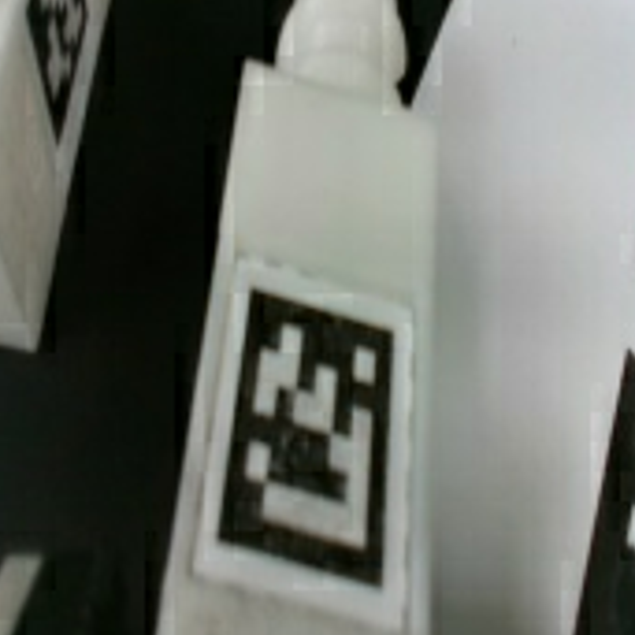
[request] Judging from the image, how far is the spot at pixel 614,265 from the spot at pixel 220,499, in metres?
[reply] ~0.095 m
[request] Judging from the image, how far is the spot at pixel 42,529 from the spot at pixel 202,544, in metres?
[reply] ~0.042 m
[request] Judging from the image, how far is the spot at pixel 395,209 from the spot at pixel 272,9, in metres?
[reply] ~0.063 m
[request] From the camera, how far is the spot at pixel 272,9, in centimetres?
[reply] ~13.6 cm
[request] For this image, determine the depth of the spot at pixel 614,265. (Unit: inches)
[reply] ~4.9 in
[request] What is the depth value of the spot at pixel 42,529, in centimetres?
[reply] ~9.8 cm
